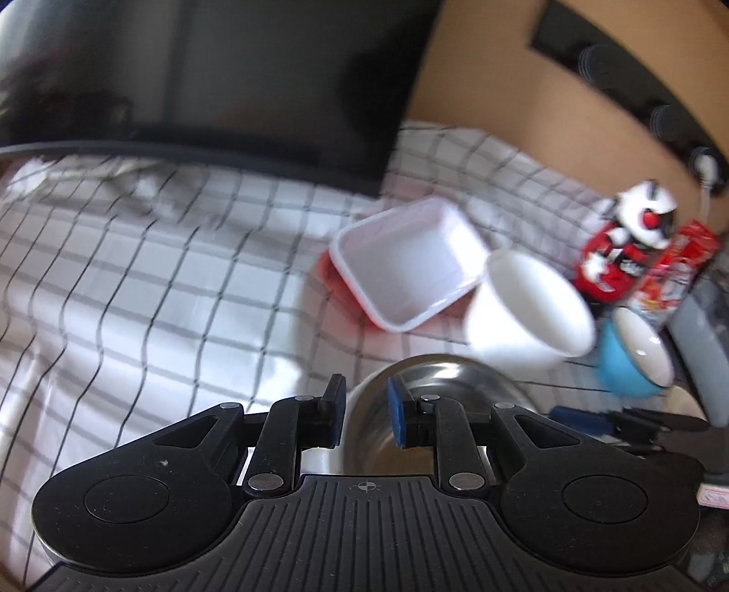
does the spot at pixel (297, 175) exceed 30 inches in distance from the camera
no
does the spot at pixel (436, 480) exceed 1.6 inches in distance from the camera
yes
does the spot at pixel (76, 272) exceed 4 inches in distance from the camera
yes
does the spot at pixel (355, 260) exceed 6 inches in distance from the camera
yes
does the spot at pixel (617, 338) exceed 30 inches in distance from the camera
no
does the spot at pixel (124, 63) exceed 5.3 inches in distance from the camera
yes
